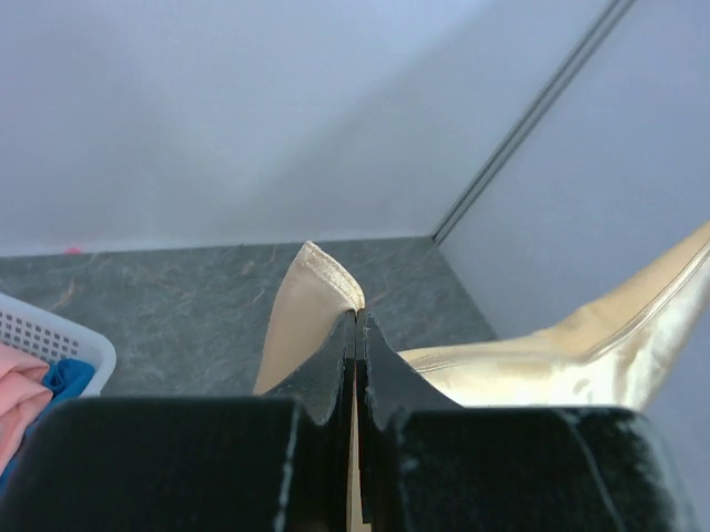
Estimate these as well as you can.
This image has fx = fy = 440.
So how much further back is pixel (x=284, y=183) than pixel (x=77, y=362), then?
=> 26.7 centimeters
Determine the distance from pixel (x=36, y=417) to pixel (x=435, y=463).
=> 55.8 centimeters
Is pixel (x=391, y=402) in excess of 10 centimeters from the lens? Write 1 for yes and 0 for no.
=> 0
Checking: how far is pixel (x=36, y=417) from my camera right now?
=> 44.7 centimeters
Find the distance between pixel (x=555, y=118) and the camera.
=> 85.2 centimeters
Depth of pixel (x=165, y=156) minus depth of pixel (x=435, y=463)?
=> 58.0 centimeters
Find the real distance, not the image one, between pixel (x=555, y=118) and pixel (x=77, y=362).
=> 89.0 centimeters
